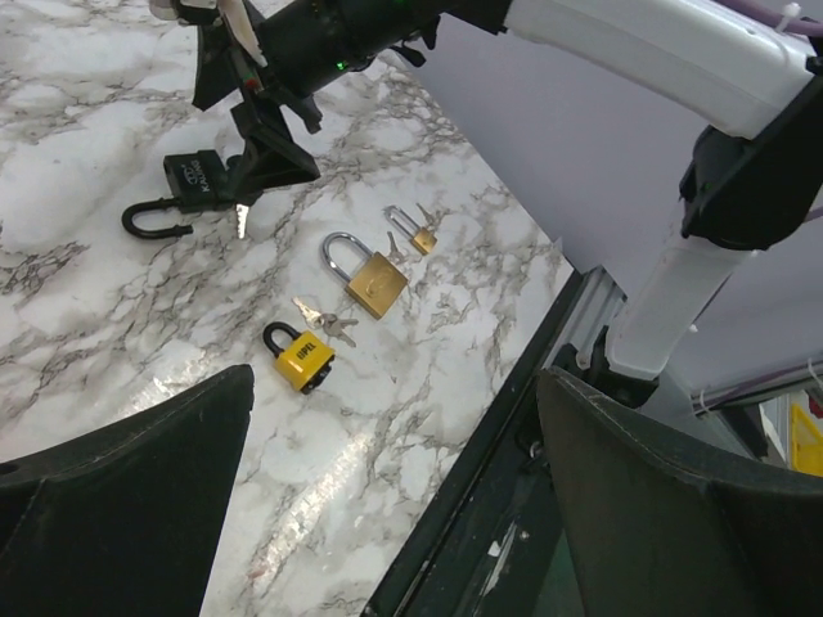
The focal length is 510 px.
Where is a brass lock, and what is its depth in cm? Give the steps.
Pixel: (378, 282)
Opposite edges: (326, 237), (394, 301)
Size in the image = sqrt((394 - 326)^2 + (301 - 237)^2) = 93 px
Physical size: about 10.1 cm
Distance from the camera = focal length * physical size / size in the image = 510 * 10.1 / 93 = 55.4 cm
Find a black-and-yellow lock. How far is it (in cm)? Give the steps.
Pixel: (304, 363)
Opposite edges: (264, 330), (324, 377)
Size in the image = sqrt((324 - 264)^2 + (377 - 330)^2) = 76 px
Physical size: about 6.9 cm
Distance from the camera = focal length * physical size / size in the image = 510 * 6.9 / 76 = 46.3 cm
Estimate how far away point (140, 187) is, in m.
0.455
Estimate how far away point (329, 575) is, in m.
0.415
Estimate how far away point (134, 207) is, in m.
0.433
